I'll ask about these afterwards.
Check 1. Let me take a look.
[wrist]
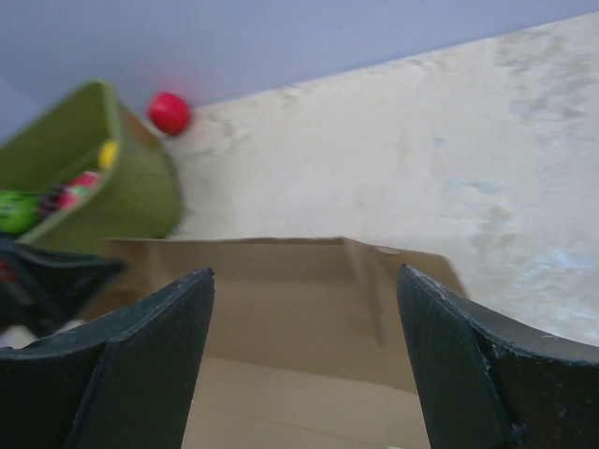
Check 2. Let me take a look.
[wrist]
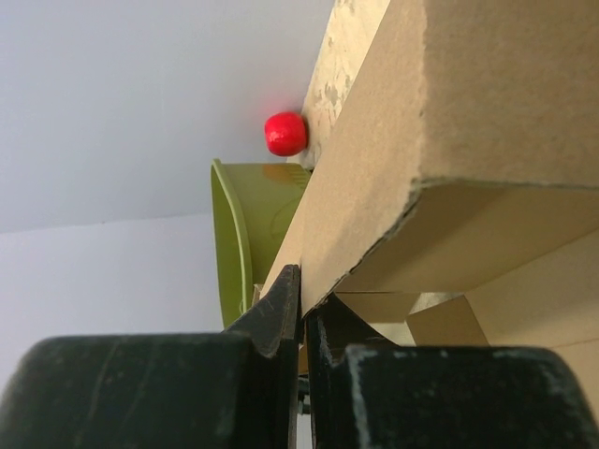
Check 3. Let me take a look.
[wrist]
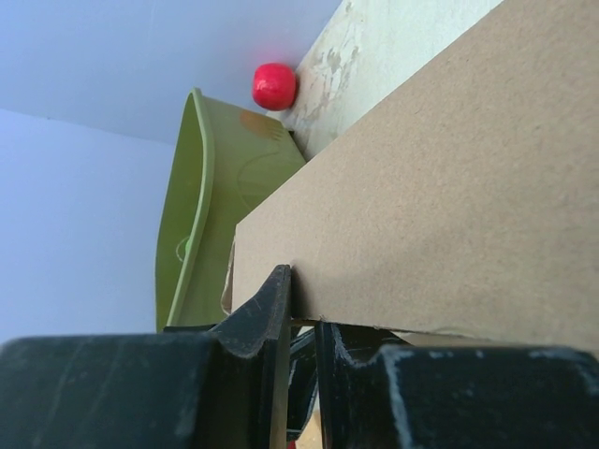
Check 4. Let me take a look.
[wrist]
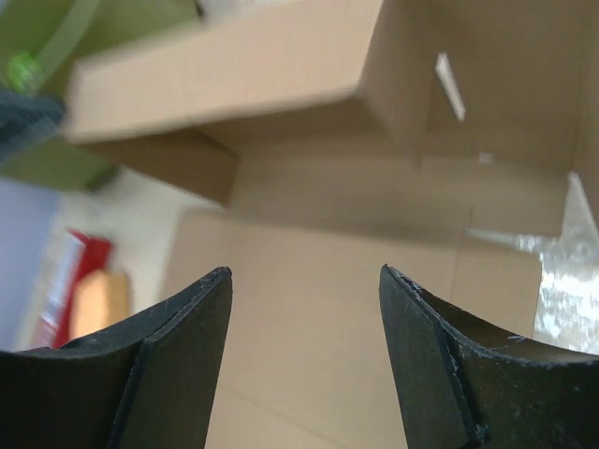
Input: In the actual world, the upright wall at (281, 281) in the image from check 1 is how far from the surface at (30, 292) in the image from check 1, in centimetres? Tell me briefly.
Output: Roughly 21.6 cm in a straight line.
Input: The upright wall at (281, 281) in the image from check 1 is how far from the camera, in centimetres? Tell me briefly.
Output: Its depth is about 37.5 cm.
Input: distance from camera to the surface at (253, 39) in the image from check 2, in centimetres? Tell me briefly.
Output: About 51.5 cm from the camera.
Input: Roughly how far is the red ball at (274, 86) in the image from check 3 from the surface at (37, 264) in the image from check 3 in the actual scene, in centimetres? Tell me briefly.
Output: Approximately 51.4 cm.
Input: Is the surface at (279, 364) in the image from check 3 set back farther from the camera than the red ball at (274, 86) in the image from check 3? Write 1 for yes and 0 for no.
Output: 0
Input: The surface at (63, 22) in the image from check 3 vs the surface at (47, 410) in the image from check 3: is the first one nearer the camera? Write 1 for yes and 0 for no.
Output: 0
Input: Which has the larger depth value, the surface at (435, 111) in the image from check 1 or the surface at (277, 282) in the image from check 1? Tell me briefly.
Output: The surface at (435, 111) in the image from check 1, it's more distant.
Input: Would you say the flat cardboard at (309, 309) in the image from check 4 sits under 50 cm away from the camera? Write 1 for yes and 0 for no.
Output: 1
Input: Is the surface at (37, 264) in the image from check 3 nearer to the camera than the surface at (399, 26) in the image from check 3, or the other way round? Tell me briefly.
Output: The closer one is the surface at (399, 26) in the image from check 3.
